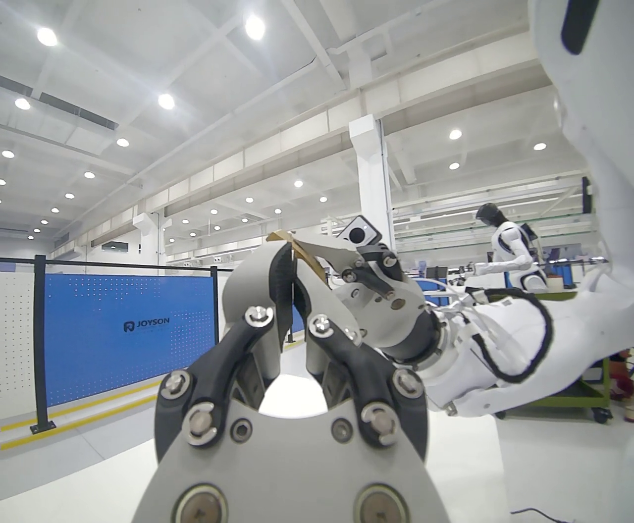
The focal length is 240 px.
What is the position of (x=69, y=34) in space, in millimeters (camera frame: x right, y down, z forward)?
(-4827, -4813, 4180)

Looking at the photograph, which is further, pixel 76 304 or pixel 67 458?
pixel 76 304

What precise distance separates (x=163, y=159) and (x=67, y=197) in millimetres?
4795

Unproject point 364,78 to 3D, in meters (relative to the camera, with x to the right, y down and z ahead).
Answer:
(1.739, -5.032, 6.193)

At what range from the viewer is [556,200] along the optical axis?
6.007 m

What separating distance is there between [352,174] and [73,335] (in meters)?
8.327

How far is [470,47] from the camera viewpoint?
5.012 metres

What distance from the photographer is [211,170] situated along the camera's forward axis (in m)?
8.950

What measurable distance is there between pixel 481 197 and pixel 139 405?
8932 mm

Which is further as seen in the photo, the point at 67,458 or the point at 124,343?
the point at 124,343

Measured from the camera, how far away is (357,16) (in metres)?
5.081

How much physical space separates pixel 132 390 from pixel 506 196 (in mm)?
8957

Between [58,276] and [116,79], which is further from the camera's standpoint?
[116,79]

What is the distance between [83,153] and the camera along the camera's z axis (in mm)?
7396

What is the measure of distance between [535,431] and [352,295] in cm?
212.7

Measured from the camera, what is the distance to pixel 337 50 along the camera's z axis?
19.555 feet

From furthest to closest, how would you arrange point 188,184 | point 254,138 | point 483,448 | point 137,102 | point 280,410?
point 188,184
point 254,138
point 137,102
point 280,410
point 483,448

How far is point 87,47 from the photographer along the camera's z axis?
179.26 inches

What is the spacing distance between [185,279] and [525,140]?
9477 millimetres

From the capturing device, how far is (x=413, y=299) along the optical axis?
181 mm

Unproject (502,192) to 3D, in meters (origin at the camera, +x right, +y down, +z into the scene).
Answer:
(6.038, -2.153, 6.763)

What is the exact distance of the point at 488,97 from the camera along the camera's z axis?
18.588 feet

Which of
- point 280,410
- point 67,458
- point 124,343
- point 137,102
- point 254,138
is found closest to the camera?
point 280,410
